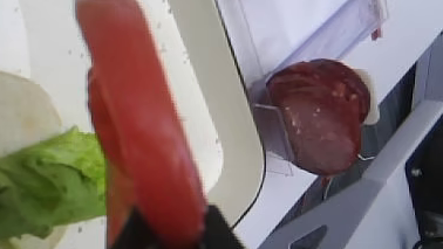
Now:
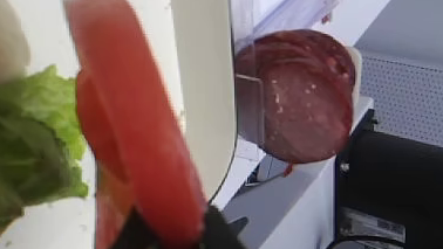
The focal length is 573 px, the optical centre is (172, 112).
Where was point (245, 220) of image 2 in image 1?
[325, 228]
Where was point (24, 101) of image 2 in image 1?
[56, 153]
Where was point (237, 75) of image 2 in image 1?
[256, 105]
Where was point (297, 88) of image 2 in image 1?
[306, 112]
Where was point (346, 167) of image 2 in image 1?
[417, 173]
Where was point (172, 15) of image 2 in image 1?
[192, 66]
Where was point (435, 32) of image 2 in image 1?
out of view
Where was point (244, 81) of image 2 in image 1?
[264, 109]
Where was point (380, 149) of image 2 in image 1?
out of view
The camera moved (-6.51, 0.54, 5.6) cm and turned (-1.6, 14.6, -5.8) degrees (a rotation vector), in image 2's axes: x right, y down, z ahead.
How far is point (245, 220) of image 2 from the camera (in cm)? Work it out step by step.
Match in image 1: (325, 228)
Lens distortion: small
Corrected for the turn = (325, 228) rotated by (1.6, -14.6, 5.8) degrees = (164, 215)
Disparity in x = 164 - 245 = -81 px
Pixels from centre = 164 - 172 = -8 px
Depth = (focal length * move right - pixels from centre * move ahead) / disparity = (573 * (-6.51) - (-8) * 5.6) / (-81) = (-3730.23 - (-44.8)) / (-81) = -3685.43 / (-81) = 45.5 cm
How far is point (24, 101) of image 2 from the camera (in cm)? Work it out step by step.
Match in image 1: (56, 153)
Lens distortion: small
Corrected for the turn = (56, 153) rotated by (1.6, -14.6, 5.8) degrees = (-111, 119)
Disparity in x = -111 - 24 = -135 px
Pixels from centre = -111 - 172 = -283 px
Depth = (focal length * move right - pixels from centre * move ahead) / disparity = (573 * (-6.51) - (-283) * 5.6) / (-135) = (-3730.23 - (-1584.8)) / (-135) = -2145.43 / (-135) = 15.9 cm
